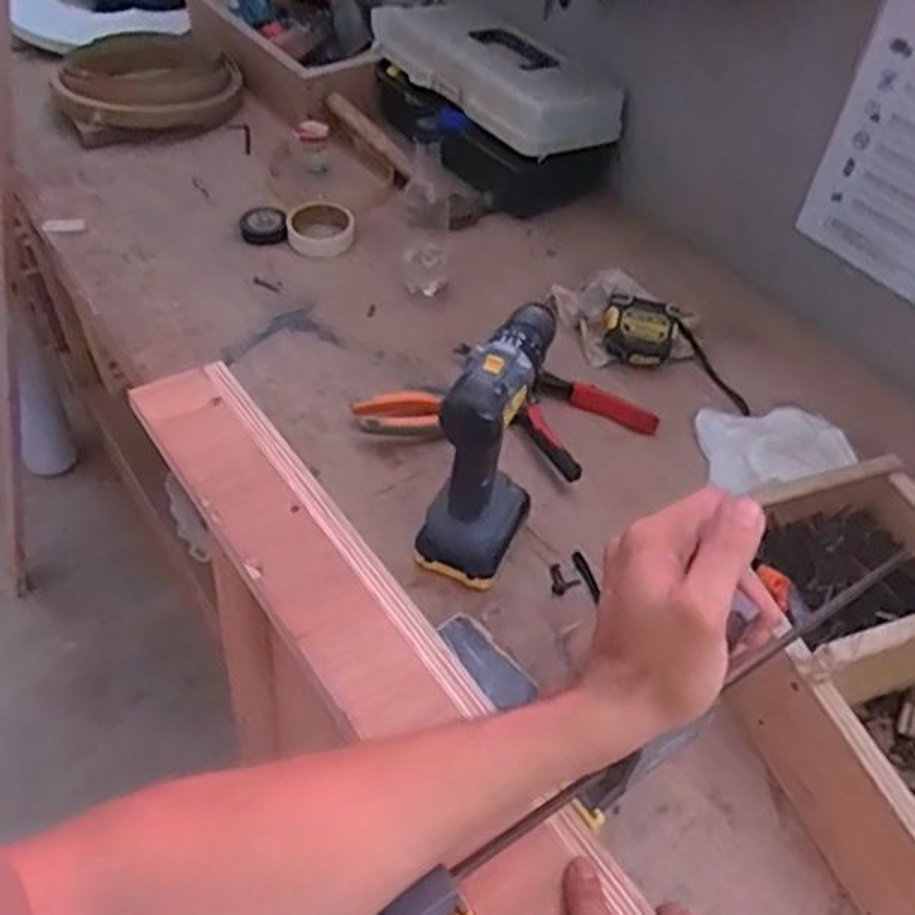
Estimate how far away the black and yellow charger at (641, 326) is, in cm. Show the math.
Opposite edges: (603, 330), (678, 330)
True size ≈ 8.7 cm
Size in pixels = 678 − 603 = 75 px
Focal length ≈ 880 px
Depth = focal length × true size ÷ size in pixels = 880 × 8.7 ÷ 75 = 102.1 cm
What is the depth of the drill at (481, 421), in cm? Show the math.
Opposite edges: (526, 302), (472, 588)
True size ≈ 25.4 cm
Size in pixels = √((526 − 472)² + (588 − 302)²) = 291 px
Depth = focal length × true size ÷ size in pixels = 880 × 25.4 ÷ 291 = 76.8 cm
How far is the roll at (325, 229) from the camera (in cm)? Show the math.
Opposite edges: (286, 228), (355, 228)
True size ≈ 9.1 cm
Size in pixels = 355 − 286 = 69 px
Depth = focal length × true size ÷ size in pixels = 880 × 9.1 ÷ 69 = 116.1 cm
